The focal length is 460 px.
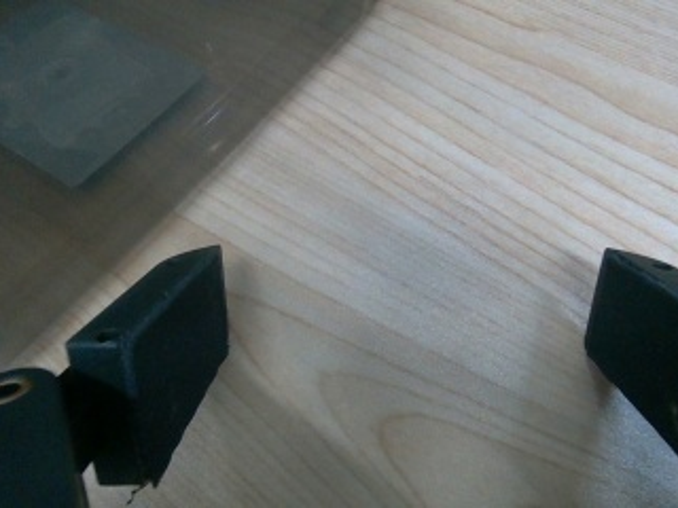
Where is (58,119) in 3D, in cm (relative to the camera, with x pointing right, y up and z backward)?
(-8.0, 3.9, -13.5)

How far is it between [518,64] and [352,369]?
0.350 feet

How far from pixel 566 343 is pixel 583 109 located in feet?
0.239

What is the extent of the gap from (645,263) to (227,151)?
10.2cm

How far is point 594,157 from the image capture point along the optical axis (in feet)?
0.400

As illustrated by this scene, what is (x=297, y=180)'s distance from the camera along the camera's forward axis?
122 millimetres

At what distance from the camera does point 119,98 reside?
0.138 metres

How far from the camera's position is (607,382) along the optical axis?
0.095 meters

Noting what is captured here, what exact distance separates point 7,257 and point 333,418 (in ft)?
0.290

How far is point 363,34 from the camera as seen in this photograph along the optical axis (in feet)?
0.487

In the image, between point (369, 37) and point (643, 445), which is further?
point (369, 37)

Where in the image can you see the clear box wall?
(62, 96)

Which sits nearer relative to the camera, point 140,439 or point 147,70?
point 140,439

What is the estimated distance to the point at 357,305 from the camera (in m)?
0.105

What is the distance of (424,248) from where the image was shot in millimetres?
112

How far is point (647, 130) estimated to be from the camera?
0.126m

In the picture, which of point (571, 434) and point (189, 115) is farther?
point (189, 115)

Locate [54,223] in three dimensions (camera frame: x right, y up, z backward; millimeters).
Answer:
(-72, 8, -119)
